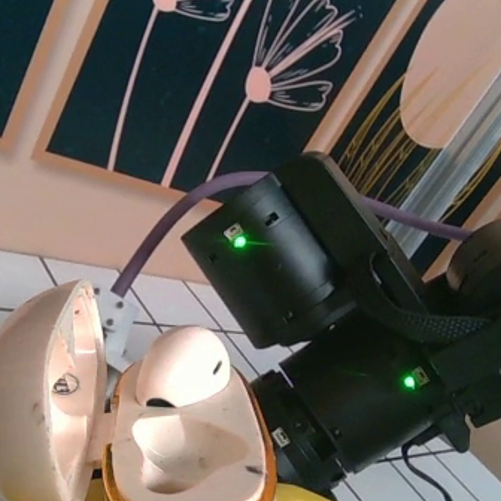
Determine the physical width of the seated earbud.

0.6 in

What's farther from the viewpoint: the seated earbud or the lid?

the seated earbud

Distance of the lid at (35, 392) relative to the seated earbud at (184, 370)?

1.1 in

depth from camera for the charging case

3.3 in

